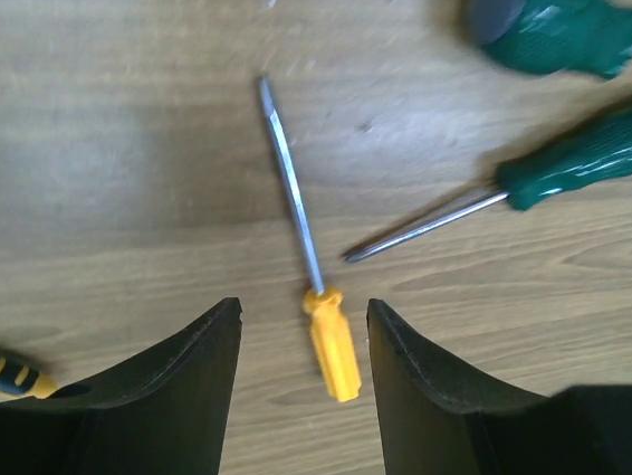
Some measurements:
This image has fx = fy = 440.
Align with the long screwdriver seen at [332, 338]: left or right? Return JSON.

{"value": "right"}

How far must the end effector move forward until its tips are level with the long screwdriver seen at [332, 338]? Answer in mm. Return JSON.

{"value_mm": 16}

